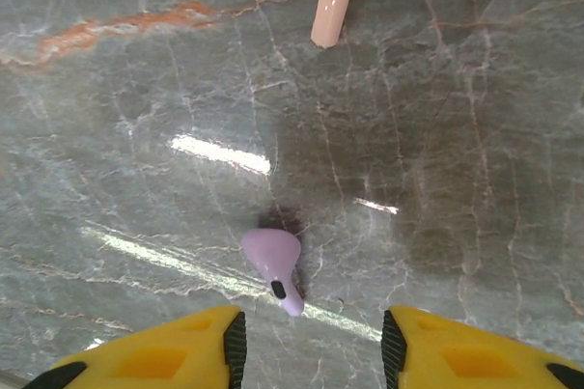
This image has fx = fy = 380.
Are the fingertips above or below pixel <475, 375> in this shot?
In the shot, the fingertips are above pixel <475, 375>.
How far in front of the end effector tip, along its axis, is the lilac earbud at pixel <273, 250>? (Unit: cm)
Moving straight along its axis, the tool tip reaches the level of the lilac earbud at pixel <273, 250> after 1.4 cm.
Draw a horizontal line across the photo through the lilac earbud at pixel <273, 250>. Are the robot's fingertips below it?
Yes.
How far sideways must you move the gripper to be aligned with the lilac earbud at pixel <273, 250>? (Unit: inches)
Relative to the jaws, the side-to-side position of the lilac earbud at pixel <273, 250> is 0.4 in left.
